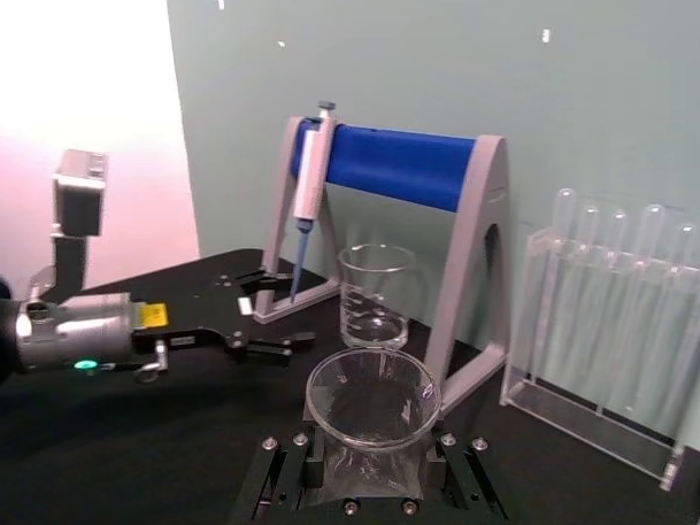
Tell me the distance from the camera to the point at <425, 446>. (in centimetres)
=> The camera is 15.0 centimetres from the point at <425, 446>.
am i right that the point at <368, 198> is further from camera than the point at <448, 267>
=> yes
Give the depth of the point at <76, 219> relative to the camera. (in centimetres)
=> Around 27.1 centimetres.
the point at <592, 105> or the point at <100, 76> nearer to camera
=> The point at <592, 105> is closer.
Depth reading at the point at <545, 28>? (in centimetres)
=> It's 42.1 centimetres away.
Give an estimate of the distance between the point at <76, 219> and the point at <448, 267>. (in centimetres)
=> I get 30.0 centimetres.
Taking depth into account, what's the distance between the point at <592, 105> and the point at <545, 28>? (in centimetres)
=> About 8.6 centimetres, straight-line.
